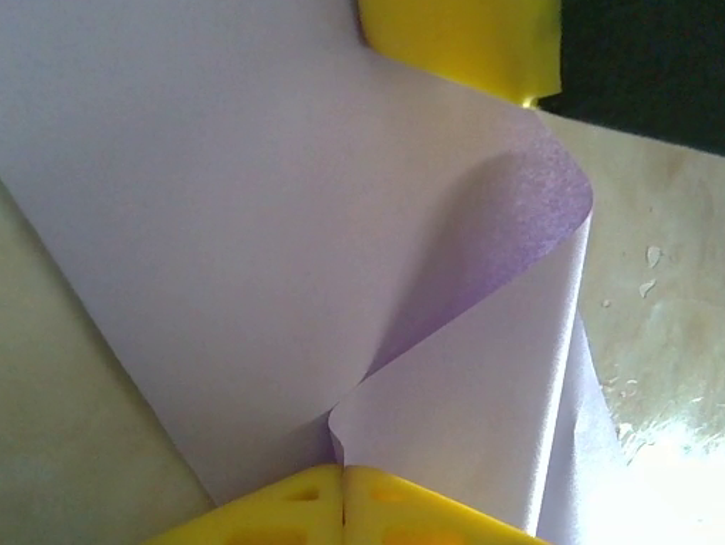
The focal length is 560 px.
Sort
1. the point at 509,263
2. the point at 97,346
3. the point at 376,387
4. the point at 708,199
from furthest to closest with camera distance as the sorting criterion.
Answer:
the point at 708,199, the point at 509,263, the point at 376,387, the point at 97,346

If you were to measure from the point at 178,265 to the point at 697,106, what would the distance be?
0.070 meters

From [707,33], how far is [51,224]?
0.265 ft

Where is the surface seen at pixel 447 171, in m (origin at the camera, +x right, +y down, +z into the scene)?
(0.017, -0.020, 0.112)

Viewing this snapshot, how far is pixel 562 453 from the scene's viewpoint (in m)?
0.142

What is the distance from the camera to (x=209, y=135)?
0.263ft

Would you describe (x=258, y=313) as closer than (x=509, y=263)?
Yes

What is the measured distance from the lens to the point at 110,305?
0.071 metres

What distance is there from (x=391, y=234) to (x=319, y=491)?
0.152 ft

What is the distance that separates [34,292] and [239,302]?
28 mm

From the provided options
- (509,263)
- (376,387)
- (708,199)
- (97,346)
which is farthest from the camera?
(708,199)

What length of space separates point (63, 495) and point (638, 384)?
0.159 meters

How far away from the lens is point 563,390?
0.466 ft

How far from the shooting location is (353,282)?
9.7 centimetres

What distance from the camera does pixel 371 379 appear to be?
99 millimetres

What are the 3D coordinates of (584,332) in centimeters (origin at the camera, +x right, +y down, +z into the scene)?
(5.8, 1.6, 14.9)

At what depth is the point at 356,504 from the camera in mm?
76

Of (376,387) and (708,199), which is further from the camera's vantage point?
(708,199)

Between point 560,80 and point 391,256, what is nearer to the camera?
point 560,80

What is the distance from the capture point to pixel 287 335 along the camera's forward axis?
0.089 m

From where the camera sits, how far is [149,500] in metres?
0.075

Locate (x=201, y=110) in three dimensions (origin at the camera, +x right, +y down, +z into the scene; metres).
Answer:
(-0.023, -0.023, 0.079)

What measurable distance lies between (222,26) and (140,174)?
0.084 feet
